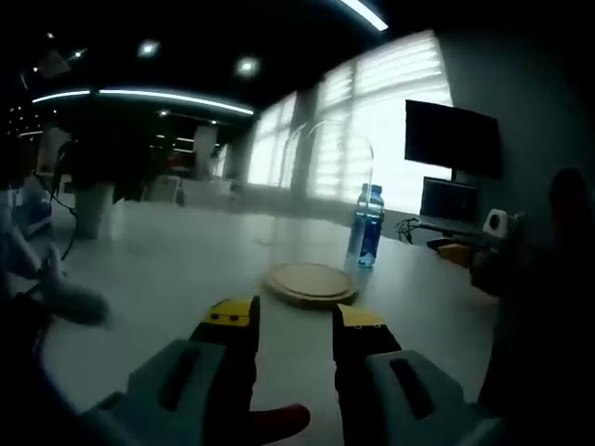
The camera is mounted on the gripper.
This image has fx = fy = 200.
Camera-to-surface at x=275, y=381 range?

12.3 centimetres

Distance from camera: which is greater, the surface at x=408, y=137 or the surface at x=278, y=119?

the surface at x=278, y=119

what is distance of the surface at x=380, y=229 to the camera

47.9 centimetres

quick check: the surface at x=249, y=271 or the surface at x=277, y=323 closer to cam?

the surface at x=277, y=323

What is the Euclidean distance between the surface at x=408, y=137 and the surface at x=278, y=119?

289.8 centimetres

